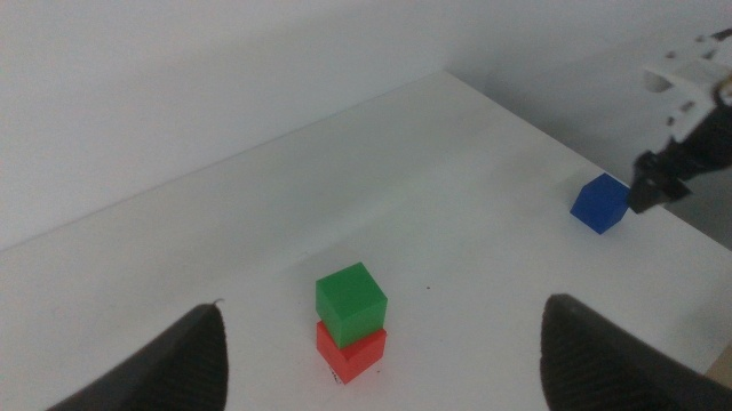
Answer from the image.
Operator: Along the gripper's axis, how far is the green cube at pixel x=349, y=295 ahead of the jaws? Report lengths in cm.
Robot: 31.2cm.
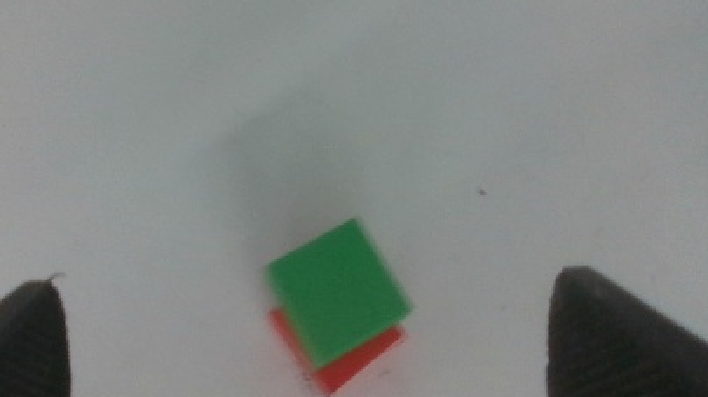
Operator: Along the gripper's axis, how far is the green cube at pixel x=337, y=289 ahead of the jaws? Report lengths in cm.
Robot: 20.5cm.
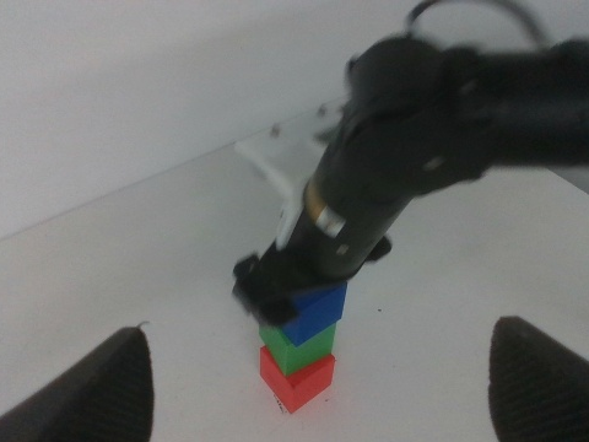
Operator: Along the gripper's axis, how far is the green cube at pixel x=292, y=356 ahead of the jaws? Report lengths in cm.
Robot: 29.8cm.
